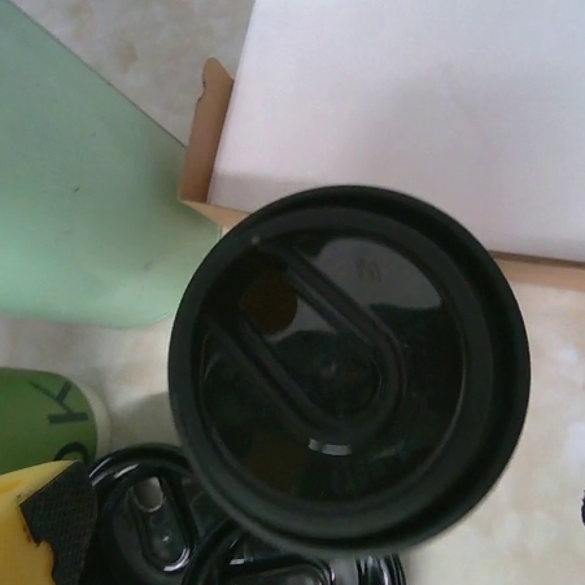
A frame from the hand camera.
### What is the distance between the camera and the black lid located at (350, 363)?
About 111 mm.

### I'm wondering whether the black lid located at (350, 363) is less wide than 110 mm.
Yes.

